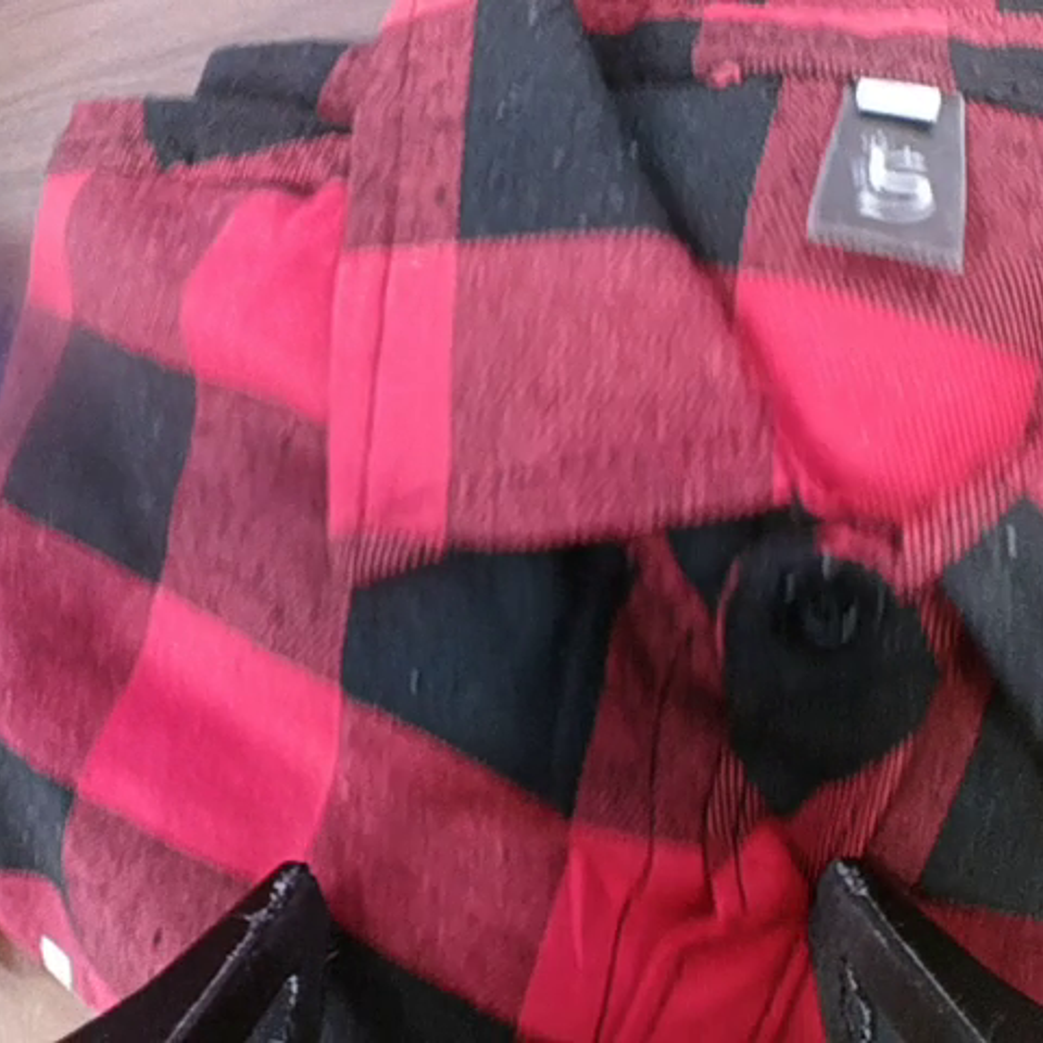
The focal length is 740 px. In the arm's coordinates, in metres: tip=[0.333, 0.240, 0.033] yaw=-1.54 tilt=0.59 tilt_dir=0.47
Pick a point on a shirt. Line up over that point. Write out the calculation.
Shirt: pixel (559, 553)
Where the gripper would land: (570, 911)
Gap right in the image ~ 0.003 m
Gap up in the image ~ 0.050 m
Image right, in the arm's axes = (cos(yaw), sin(yaw)) = (cos(-1.54), sin(-1.54)) = (0.031, -1.000)
Image up, in the arm's axes = (-sin(yaw), cos(yaw)) = (1.000, 0.031)
Move = gap right * image right + gap up * image up = 0.003 * (0.031, -1.000) + 0.050 * (1.000, 0.031) = (0.050, -0.001) m
New position = tip + move = (0.333, 0.240) + (0.050, -0.001) = (0.383, 0.239) m
Length of the move = sqrt(0.050**2 + (-0.001)**2) = 0.050 m
Lined up already (within 0.02 m)? 0.050 >= 0.02, so no
